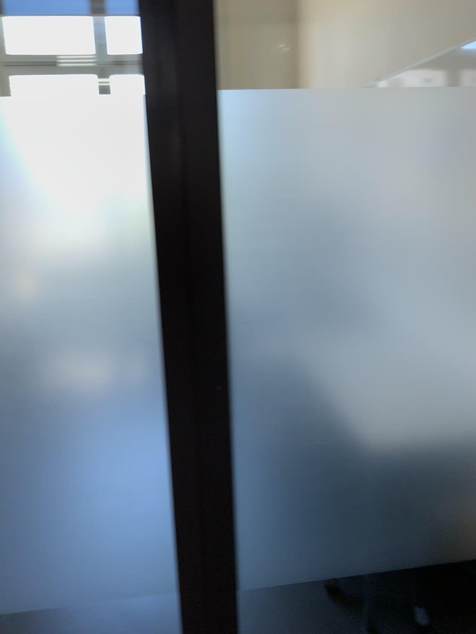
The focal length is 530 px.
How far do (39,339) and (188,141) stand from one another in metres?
0.55

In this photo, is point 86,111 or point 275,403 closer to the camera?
point 86,111

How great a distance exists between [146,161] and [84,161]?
5.1 inches

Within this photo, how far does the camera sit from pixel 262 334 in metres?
1.24

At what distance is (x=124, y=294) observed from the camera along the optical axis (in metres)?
1.20

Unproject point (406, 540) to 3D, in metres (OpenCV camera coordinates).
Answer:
(0.46, 0.62, 1.43)

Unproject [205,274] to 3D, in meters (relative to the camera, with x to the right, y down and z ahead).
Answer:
(-0.07, -0.08, 1.18)

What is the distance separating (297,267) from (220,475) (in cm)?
54

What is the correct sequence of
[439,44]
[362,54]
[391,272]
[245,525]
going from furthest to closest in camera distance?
[362,54] → [439,44] → [245,525] → [391,272]

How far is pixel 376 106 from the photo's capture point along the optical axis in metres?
1.15

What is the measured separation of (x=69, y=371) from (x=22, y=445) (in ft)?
0.72

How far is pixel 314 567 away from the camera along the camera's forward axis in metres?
1.42

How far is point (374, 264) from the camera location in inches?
48.4

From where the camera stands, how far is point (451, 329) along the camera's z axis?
130cm

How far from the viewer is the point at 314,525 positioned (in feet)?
4.55

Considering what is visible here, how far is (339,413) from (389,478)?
0.24 m

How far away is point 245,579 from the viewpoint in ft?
4.53

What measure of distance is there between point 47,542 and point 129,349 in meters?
0.55

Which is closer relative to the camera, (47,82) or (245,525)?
(47,82)

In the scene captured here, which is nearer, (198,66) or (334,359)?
(198,66)

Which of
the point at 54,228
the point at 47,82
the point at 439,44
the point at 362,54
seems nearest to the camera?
the point at 47,82

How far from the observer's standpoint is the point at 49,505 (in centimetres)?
131

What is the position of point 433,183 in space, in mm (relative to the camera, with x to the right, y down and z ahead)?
(446, -287, 1203)
